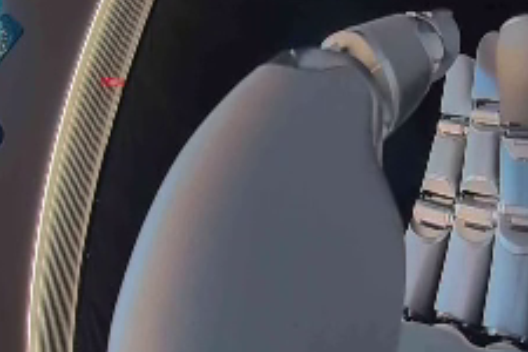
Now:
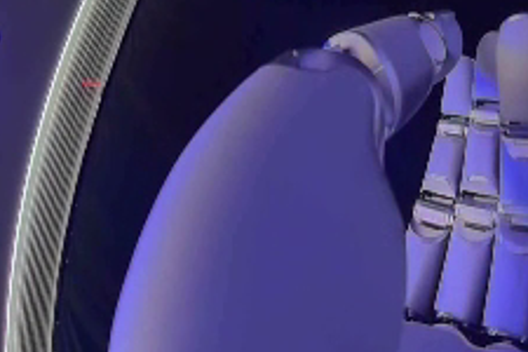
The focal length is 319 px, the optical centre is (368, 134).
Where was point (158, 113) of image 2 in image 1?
[178, 108]
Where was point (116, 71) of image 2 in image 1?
[134, 68]
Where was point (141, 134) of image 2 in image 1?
[162, 129]
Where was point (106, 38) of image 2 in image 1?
[124, 36]
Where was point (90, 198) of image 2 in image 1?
[111, 194]
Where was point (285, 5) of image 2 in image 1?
out of view
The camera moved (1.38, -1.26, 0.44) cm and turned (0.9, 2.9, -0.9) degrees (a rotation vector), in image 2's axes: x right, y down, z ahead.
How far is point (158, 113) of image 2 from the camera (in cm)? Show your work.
Match in image 1: (178, 108)
Lens distortion: too large to triangulate
Depth ~ 101.3 cm
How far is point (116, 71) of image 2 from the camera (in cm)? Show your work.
Match in image 1: (134, 68)
Lens distortion: too large to triangulate
Depth ~ 123.0 cm
